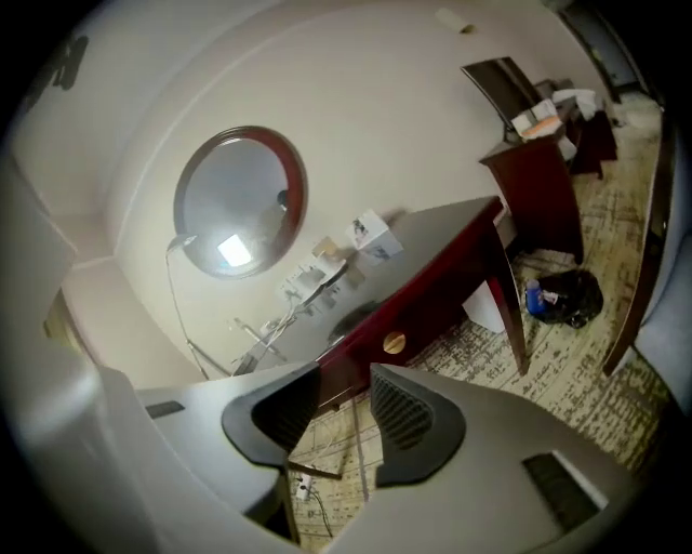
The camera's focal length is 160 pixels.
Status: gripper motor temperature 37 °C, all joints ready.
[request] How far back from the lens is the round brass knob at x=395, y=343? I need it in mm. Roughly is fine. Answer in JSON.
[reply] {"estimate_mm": 253}
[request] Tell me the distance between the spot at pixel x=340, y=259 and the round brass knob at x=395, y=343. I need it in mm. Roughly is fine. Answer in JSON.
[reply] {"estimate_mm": 579}
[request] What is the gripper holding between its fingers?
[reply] Nothing
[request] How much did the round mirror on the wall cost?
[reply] The photo can't show what the mirror cost, so I can't tell.
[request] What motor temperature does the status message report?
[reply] 37 °C
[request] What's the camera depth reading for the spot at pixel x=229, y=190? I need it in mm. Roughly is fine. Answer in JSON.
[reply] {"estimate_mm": 662}
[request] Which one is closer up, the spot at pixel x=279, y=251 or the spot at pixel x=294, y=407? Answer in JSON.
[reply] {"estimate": "spot at pixel x=294, y=407"}
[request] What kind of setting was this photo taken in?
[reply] A furnished indoor room
